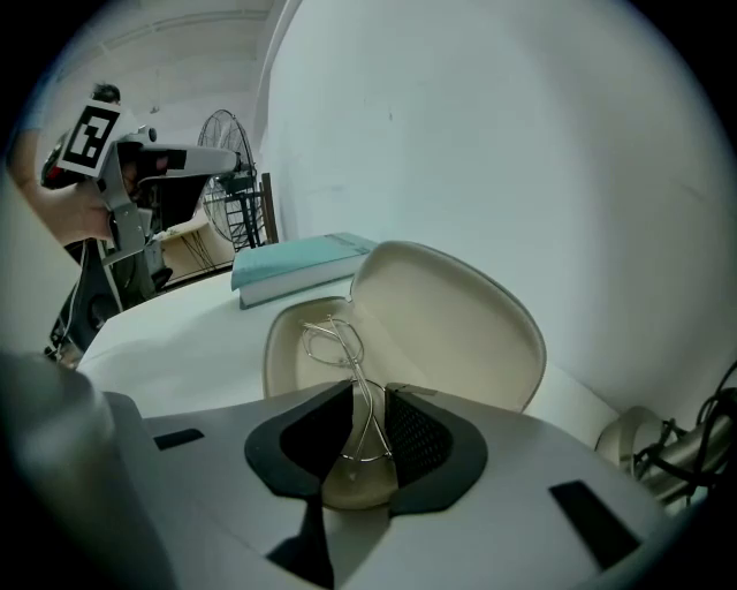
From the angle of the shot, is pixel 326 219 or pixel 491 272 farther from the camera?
pixel 326 219

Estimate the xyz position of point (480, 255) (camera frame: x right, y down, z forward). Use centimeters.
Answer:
(12.5, -4.4, 17.4)

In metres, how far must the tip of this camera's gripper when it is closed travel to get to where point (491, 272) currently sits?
0.172

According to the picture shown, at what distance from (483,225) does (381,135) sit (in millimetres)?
222

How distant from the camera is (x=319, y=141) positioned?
1.284 ft

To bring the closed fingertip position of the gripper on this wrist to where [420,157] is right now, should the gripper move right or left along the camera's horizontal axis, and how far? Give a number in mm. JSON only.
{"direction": "right", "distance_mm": 75}

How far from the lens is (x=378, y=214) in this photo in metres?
0.296

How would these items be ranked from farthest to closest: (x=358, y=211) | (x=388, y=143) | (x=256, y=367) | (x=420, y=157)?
(x=358, y=211) > (x=388, y=143) > (x=420, y=157) > (x=256, y=367)

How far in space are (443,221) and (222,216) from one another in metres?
3.352

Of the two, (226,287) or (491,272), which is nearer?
(491,272)

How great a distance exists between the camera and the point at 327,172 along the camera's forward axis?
15.85 inches

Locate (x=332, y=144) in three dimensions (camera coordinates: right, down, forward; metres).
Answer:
(-0.092, -0.369, 0.347)

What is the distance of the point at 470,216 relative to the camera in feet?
0.556

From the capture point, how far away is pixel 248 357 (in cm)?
13.5

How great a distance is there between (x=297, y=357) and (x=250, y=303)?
116mm

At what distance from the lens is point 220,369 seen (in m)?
0.121

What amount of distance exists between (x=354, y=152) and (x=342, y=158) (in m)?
0.050

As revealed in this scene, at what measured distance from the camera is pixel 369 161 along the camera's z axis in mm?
270

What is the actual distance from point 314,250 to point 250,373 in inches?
8.41

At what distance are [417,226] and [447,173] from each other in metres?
0.082

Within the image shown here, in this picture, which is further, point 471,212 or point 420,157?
point 420,157

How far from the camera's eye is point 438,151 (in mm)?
170

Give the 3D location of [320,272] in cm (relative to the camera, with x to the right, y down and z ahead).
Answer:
(-7.0, -3.1, 24.2)

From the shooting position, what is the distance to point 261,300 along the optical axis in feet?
0.683

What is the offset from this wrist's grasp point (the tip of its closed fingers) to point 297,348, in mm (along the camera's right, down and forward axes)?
(-58, -4, 40)

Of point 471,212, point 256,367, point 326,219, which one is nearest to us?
point 256,367
